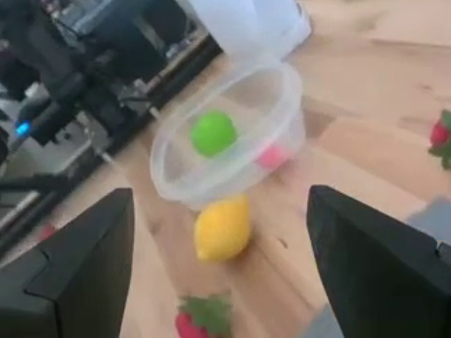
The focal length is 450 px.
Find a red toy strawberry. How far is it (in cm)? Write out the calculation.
Location: (203, 317)
Edge pixels: (175, 324), (229, 322)
Size in the image = sqrt((229 - 175)^2 + (324 - 322)^2) = 54 px
Real size ≈ 3.7 cm
Distance = focal length * real size / size in the image = 450 * 3.7 / 54 = 30.8 cm
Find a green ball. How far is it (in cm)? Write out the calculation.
Location: (212, 131)
Edge pixels: (193, 143), (232, 123)
Size in the image = sqrt((232 - 193)^2 + (143 - 123)^2) = 44 px
Real size ≈ 4.5 cm
Distance = focal length * real size / size in the image = 450 * 4.5 / 44 = 46.0 cm
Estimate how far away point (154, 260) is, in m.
0.439
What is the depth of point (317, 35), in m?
0.560
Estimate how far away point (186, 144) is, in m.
0.538
